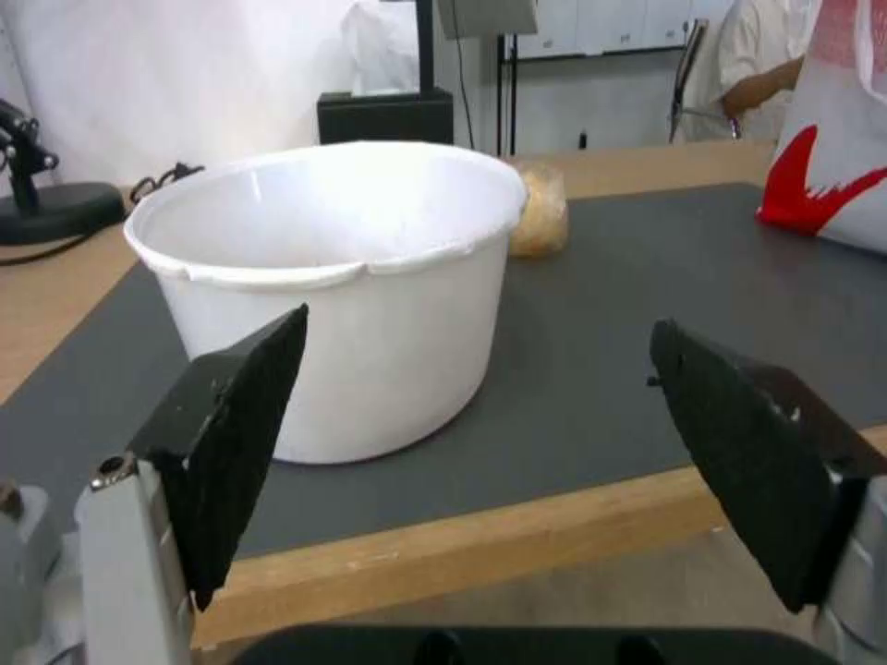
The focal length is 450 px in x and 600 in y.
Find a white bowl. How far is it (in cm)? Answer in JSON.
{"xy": [333, 278], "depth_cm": 18.1}
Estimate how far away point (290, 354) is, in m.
0.12
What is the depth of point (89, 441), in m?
0.25
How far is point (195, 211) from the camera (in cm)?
30.0
